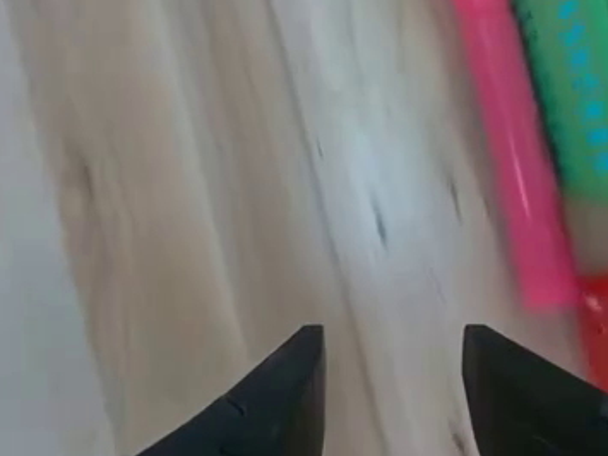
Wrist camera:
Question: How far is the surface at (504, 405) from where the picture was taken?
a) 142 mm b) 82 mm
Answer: b)

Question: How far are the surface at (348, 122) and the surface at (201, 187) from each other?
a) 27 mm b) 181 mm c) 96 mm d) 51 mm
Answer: d)

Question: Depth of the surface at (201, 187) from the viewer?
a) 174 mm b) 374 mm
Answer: a)

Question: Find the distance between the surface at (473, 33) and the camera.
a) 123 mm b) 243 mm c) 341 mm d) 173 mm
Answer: d)

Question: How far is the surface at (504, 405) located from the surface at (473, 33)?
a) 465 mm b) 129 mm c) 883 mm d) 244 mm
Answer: b)

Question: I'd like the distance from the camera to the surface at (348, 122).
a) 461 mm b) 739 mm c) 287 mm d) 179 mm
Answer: d)

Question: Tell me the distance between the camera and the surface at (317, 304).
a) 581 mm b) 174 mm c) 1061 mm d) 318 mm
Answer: b)

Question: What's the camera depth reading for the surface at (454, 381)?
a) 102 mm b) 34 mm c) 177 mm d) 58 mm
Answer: c)

